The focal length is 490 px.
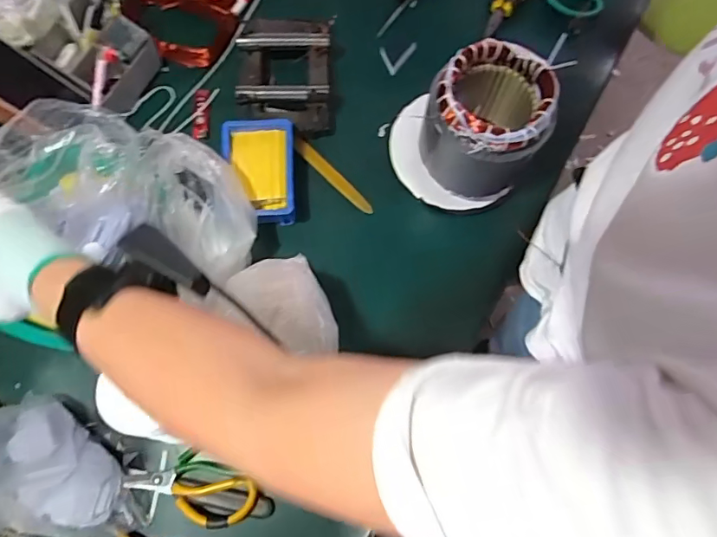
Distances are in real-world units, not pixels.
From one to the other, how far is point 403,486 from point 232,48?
2.499 ft

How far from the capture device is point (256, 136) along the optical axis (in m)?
0.723

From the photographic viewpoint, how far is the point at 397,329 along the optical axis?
2.202 feet

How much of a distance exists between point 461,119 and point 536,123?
8.7 centimetres

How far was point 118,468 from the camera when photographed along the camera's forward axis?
598 millimetres

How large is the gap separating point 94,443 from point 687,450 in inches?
25.99

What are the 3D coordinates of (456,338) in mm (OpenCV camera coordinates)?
(135, 96, 672)

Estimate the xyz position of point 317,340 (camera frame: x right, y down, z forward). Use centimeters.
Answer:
(-5.1, 8.9, 60.4)

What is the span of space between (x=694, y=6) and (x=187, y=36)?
3.896ft

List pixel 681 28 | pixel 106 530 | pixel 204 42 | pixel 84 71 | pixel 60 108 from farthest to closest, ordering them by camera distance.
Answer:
pixel 681 28 > pixel 204 42 > pixel 84 71 > pixel 106 530 > pixel 60 108

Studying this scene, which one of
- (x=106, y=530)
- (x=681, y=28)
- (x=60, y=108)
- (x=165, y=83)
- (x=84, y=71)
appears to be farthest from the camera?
(x=681, y=28)

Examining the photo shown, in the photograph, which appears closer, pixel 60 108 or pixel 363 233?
pixel 60 108

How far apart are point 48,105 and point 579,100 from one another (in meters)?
0.742

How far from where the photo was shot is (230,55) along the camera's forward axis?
0.787 m

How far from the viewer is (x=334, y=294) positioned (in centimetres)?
68.3

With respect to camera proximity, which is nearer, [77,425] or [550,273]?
[550,273]

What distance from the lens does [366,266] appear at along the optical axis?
0.705 meters

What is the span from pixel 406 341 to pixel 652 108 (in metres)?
0.399

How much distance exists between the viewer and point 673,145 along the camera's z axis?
0.913 ft

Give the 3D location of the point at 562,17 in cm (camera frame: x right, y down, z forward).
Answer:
(34.5, -42.4, 82.8)

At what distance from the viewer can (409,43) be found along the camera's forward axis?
823mm

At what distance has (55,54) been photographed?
2.360ft
